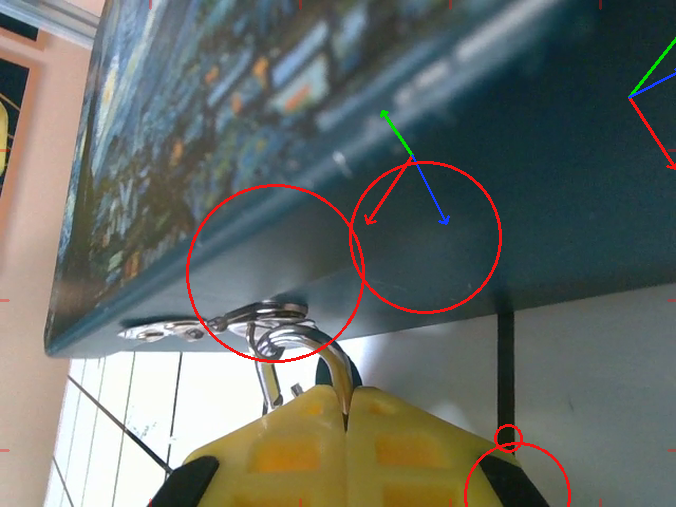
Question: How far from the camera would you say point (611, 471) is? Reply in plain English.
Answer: 7.3 cm.

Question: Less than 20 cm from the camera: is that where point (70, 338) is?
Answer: yes

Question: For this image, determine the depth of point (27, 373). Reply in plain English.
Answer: Maybe 56.2 cm.

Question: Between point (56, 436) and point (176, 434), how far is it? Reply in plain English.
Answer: About 47.7 cm.

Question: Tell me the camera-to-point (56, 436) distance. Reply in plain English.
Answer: Estimated at 56.7 cm.

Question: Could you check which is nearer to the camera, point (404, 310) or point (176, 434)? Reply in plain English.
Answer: Looks like point (404, 310).

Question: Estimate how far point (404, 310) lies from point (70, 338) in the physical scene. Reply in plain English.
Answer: roughly 8.1 cm

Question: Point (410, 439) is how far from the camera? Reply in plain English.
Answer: Close to 7.0 cm.

